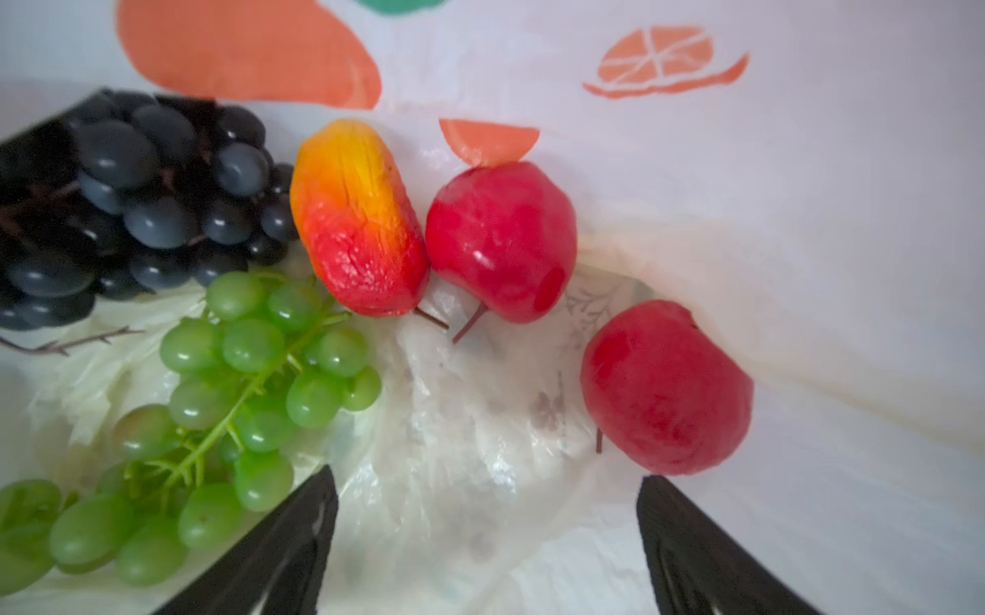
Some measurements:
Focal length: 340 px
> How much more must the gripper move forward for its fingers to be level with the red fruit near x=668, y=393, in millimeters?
33mm
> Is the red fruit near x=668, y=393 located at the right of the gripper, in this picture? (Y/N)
Y
